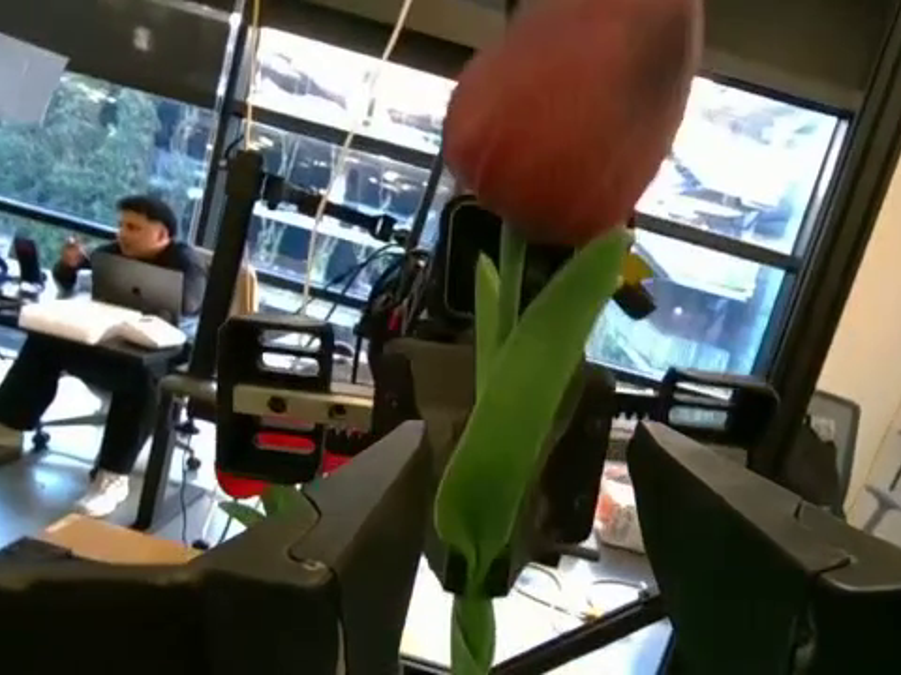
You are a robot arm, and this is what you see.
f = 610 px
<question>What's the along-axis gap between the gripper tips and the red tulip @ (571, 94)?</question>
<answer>About 0.6 centimetres</answer>
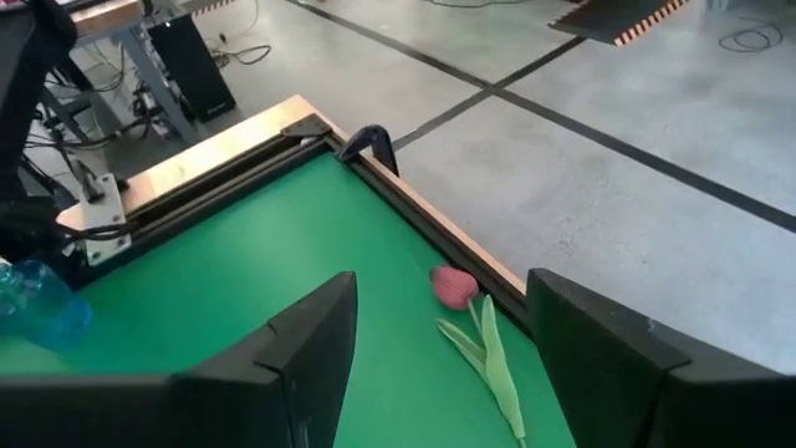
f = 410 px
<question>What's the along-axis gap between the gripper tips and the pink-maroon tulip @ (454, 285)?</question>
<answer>About 21.9 centimetres</answer>
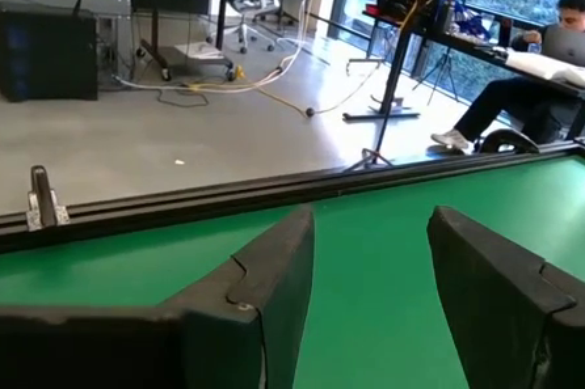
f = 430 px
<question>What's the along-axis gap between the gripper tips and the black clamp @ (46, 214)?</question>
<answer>About 16.6 centimetres</answer>
